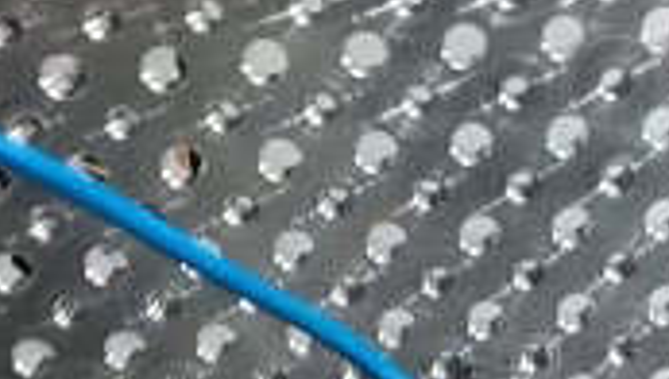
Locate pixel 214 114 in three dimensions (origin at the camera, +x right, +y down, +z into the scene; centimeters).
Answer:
(-2.4, -1.5, 24.3)

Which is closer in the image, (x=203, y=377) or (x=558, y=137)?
(x=558, y=137)

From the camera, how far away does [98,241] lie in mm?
252

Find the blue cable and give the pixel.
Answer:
[59, 183]

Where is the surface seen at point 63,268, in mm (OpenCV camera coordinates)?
(-56, 17, 254)

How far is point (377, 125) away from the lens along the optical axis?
238 mm

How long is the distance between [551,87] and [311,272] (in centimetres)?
6.4

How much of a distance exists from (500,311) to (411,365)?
23 millimetres

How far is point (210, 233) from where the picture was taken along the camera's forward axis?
9.79 inches

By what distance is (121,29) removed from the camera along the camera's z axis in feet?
0.782

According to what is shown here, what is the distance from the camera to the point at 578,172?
0.775 feet

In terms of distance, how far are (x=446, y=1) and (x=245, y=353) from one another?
0.087 meters

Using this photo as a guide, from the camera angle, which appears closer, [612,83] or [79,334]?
[612,83]

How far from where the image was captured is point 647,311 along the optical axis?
0.243 m

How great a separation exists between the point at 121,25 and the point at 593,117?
9.4cm

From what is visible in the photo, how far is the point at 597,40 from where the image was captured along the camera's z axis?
0.748 feet

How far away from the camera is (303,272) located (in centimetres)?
24.9
